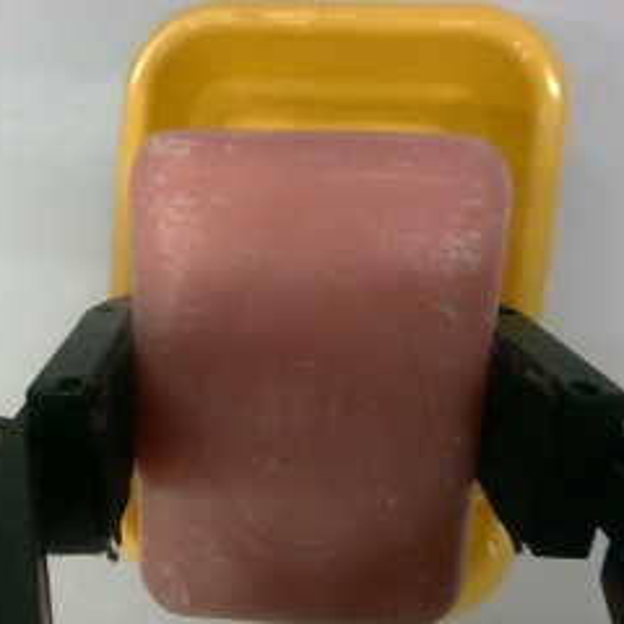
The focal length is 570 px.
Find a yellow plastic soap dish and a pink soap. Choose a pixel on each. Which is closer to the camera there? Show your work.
Yellow plastic soap dish: pixel (430, 68), depth ≈ 12.6 cm
Pink soap: pixel (321, 237), depth ≈ 7.6 cm
Depths: 7.6 < 12.6
Answer: pink soap
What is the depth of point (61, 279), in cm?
16.7
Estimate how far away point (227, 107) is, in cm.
14.2
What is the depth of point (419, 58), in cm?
12.2
